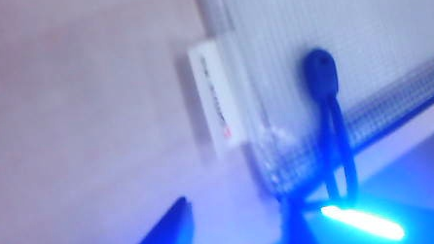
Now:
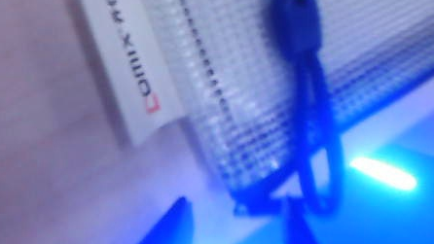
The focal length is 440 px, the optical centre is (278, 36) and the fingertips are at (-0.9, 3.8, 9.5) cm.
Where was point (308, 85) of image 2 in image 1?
[329, 120]
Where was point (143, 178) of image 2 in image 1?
[218, 186]
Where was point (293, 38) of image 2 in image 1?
[319, 86]
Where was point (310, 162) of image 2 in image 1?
[334, 175]
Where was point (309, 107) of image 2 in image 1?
[331, 135]
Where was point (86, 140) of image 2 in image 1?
[183, 156]
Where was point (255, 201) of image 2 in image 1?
[294, 204]
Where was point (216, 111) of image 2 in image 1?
[267, 138]
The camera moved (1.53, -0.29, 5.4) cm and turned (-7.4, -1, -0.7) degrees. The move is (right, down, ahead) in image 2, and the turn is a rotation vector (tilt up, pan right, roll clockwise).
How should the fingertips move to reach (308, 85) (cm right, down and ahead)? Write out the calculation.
In image 1: (329, 120)
Lens distortion: small
With the camera's turn undone = (329, 120) rotated by (7.4, 1, 0.7) degrees = (335, 63)
Disparity in x = 335 − 308 = 27 px
Pixels from centre = 335 − 278 = 57 px
Depth = (focal length × move right − pixels from centre × move ahead) ÷ disparity = (440 × 1.53 − 57 × 5.4) ÷ 27 = (673.2 − 307.8) ÷ 27 = 365.4 ÷ 27 = 13.5 cm
Right of the camera = (x − centre x) × depth ÷ focal length = (308 − 278) × 13.5 ÷ 440 = 0.9 cm
Down from the camera = (y − centre y) × depth ÷ focal length = (85 − 36) × 13.5 ÷ 440 = 1.5 cm
From the fingertips = (right, down, depth) − fingertips = (0.9, 1.5, 13.5) − (-0.9, 3.8, 9.5) = (1.8, -2.3, 4.0) cm
Between the fingers? no
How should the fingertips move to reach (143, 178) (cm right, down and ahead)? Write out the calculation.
In image 1: (218, 186)
Lens distortion: small
With the camera's turn undone = (218, 186) rotated by (7.4, 1, 0.7) degrees = (226, 124)
Disparity in x = 226 − 143 = 83 px
Pixels from centre = 226 − 278 = -52 px
Depth = (focal length × move right − pixels from centre × move ahead) ÷ disparity = (440 × 1.53 − (-52) × 5.4) ÷ 83 = (673.2 − (-280.8)) ÷ 83 = 954 ÷ 83 = 11.5 cm
Right of the camera = (x − centre x) × depth ÷ focal length = (143 − 278) × 11.5 ÷ 440 = -3.5 cm
Down from the camera = (y − centre y) × depth ÷ focal length = (178 − 36) × 11.5 ÷ 440 = 3.7 cm
From the fingertips = (right, down, depth) − fingertips = (-3.5, 3.7, 11.5) − (-0.9, 3.8, 9.5) = (-2.6, -0.1, 2.0) cm
Between the fingers? no
